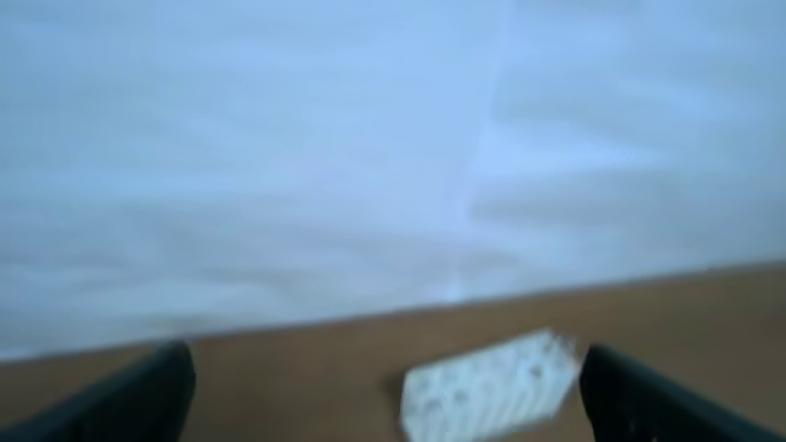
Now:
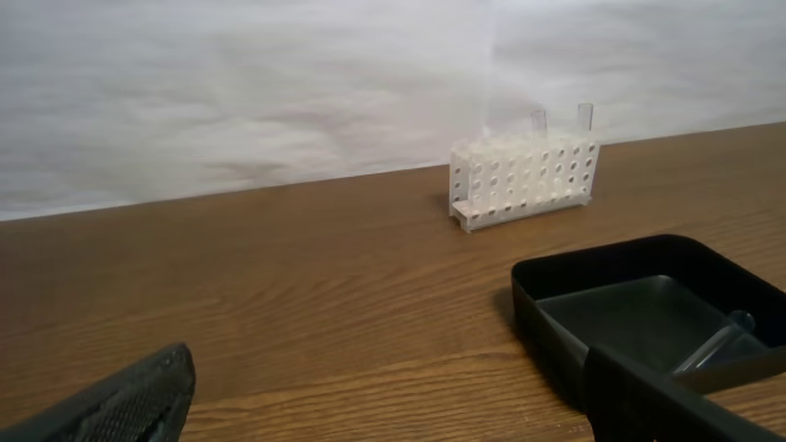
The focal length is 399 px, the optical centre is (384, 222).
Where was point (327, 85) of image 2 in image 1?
[268, 246]
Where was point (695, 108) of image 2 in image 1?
[678, 259]
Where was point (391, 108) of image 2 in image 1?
[345, 266]
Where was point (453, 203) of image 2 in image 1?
[405, 420]
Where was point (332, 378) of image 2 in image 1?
out of view
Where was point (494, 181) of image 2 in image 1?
[449, 420]
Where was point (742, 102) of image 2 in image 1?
[725, 253]
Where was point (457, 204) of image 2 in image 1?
[409, 424]
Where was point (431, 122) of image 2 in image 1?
[391, 277]
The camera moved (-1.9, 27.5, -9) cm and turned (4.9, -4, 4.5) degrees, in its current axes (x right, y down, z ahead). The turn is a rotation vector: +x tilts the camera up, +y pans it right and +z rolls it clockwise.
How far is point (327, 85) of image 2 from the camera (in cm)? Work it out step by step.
Same point in image 1: (268, 246)
Lens distortion: small
With the camera's turn undone = (268, 246) rotated by (-4.9, 4, -4.5) degrees = (300, 288)
Shift in y = 288 - 85 = 203 px
Pixels from centre = 288 - 222 = 66 px
Depth = (focal length * move down - pixels from centre * move ahead) / shift = (399 * 27.5 - 66 * (-9)) / 203 = (10972.5 - (-594)) / 203 = 11566.5 / 203 = 57.0 cm
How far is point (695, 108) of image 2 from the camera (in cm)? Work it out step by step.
Same point in image 1: (678, 259)
Lens distortion: small
With the camera's turn undone = (678, 259) rotated by (-4.9, 4, -4.5) degrees = (730, 271)
Shift in y = 271 - 108 = 163 px
Pixels from centre = 271 - 222 = 49 px
Depth = (focal length * move down - pixels from centre * move ahead) / shift = (399 * 27.5 - 49 * (-9)) / 163 = (10972.5 - (-441)) / 163 = 11413.5 / 163 = 70.0 cm
